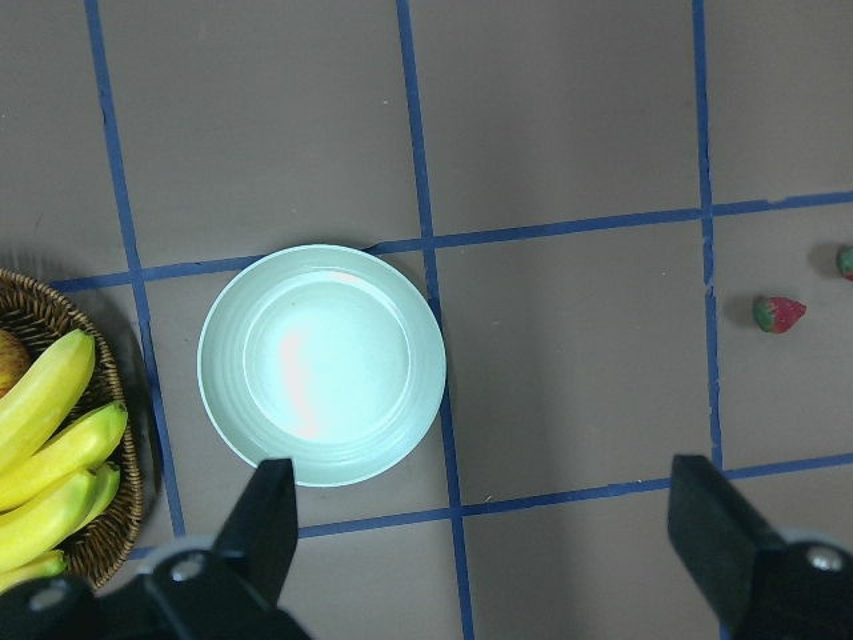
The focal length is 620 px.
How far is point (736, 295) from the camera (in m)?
0.538
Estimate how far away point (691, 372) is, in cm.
54.5
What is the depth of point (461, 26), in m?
0.490
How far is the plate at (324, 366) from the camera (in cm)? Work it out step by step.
Physical size ≈ 19.6 cm
Edges: (208, 317), (436, 411)
Apparent size = sqrt((436 - 208)^2 + (411 - 317)^2) = 247 px
Distance from the camera = focal length * physical size / apparent size = 620 * 19.6 / 247 = 49.2 cm
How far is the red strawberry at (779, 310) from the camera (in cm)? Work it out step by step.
Physical size ≈ 2.9 cm
Edges: (779, 298), (779, 332)
Apparent size = 332 - 298 = 34 px
Distance from the camera = focal length * physical size / apparent size = 620 * 2.9 / 34 = 52.9 cm
